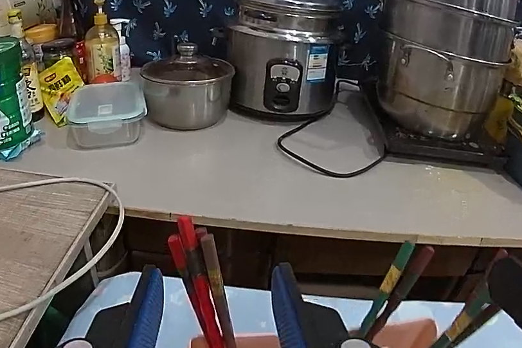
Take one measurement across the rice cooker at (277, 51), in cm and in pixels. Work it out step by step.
Actual size ≈ 22.3 cm
Edge pixels: (228, 50), (337, 54)
Apparent size = sqrt((337 - 228)^2 + (54 - 50)^2) = 109 px
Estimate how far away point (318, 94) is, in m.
0.789
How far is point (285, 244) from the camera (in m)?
0.675
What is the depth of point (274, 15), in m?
0.708
